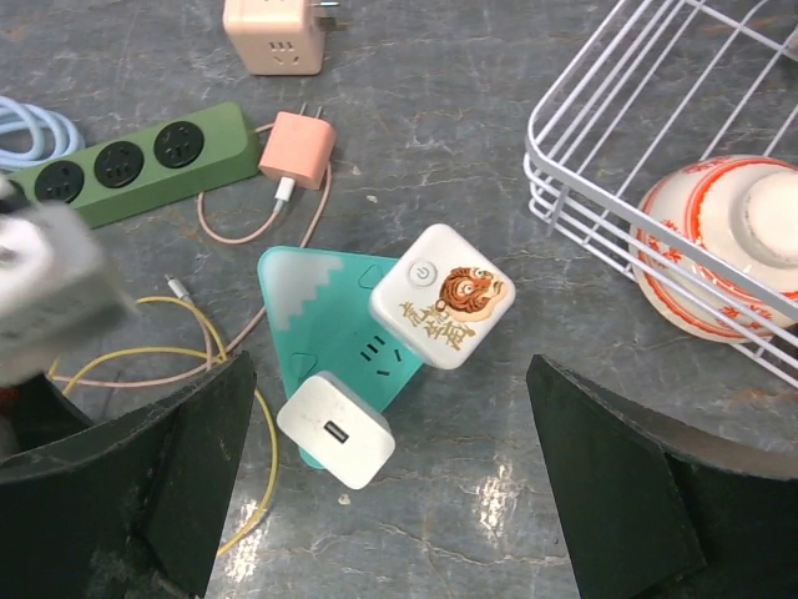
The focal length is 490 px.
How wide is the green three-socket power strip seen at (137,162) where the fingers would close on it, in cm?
around 5.2 cm
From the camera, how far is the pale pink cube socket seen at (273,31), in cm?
around 33.0 cm
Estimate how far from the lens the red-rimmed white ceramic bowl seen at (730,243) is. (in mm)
around 250 mm
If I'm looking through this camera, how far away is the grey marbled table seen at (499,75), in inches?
around 14.3 in
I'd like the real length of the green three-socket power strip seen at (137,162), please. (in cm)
around 14.9 cm
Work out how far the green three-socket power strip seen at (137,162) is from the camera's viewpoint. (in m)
around 0.336 m
